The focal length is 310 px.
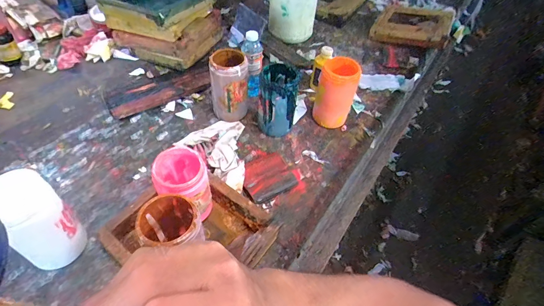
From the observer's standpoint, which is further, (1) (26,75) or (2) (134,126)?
(1) (26,75)

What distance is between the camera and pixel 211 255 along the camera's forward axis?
0.214m

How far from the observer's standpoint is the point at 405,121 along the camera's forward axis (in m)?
0.950

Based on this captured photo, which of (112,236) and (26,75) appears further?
(26,75)

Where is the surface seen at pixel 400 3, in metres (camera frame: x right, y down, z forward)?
(0.607, -0.704, 1.473)

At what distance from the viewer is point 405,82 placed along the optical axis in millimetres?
1040

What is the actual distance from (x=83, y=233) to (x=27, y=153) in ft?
0.999

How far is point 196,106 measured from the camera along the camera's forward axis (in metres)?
0.898

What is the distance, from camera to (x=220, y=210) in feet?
2.187

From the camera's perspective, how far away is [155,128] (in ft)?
2.696

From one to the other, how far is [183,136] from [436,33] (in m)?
1.036

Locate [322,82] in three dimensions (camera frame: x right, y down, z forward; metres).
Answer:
(0.128, -0.181, 0.800)

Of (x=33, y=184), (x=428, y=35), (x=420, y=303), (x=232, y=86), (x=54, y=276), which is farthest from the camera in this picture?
(x=428, y=35)

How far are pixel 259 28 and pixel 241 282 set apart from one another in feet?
3.289

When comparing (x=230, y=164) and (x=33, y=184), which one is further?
(x=230, y=164)

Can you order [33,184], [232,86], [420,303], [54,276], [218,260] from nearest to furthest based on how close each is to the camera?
[218,260]
[420,303]
[33,184]
[54,276]
[232,86]

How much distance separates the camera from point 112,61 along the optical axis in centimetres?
102.1

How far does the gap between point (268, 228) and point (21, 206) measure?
40.4cm

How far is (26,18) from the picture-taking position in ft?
3.356

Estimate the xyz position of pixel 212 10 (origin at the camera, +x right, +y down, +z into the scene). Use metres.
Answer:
(-0.210, -0.504, 1.107)

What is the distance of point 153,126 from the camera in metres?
0.826

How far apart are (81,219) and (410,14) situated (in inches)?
50.82

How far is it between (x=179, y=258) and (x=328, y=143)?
660 millimetres
